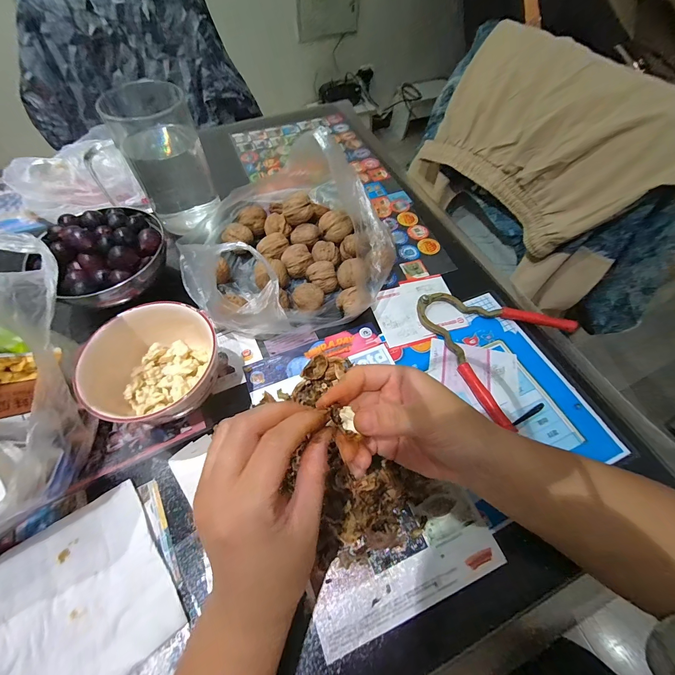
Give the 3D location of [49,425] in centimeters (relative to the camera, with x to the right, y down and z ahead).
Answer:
(-20.5, 6.2, 22.6)

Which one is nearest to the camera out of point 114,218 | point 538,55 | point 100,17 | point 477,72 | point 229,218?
point 114,218

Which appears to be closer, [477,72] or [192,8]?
[477,72]

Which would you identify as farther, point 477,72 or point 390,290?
point 477,72

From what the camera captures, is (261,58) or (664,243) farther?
(261,58)

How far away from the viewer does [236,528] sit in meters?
0.14

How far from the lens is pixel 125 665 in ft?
0.71

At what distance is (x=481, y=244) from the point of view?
0.69 metres

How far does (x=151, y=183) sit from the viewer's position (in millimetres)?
390

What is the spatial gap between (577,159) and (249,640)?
669mm

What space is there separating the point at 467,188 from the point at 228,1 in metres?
1.67

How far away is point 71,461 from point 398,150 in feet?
8.22

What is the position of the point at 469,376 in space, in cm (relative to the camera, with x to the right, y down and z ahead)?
(13.7, 4.1, 33.1)

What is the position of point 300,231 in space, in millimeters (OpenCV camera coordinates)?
(-48, -136, 406)

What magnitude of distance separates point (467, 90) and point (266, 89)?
5.094 ft

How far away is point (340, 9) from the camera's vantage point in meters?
1.54

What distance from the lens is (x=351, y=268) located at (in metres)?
0.37

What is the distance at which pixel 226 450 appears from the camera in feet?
0.52

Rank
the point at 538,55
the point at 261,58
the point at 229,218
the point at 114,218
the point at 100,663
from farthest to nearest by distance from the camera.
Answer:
1. the point at 261,58
2. the point at 538,55
3. the point at 229,218
4. the point at 114,218
5. the point at 100,663

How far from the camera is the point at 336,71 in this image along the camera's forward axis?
5.560 feet

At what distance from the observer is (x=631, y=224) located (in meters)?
0.48

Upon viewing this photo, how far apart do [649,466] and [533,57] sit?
61.6cm

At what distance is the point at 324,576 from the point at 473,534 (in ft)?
0.41
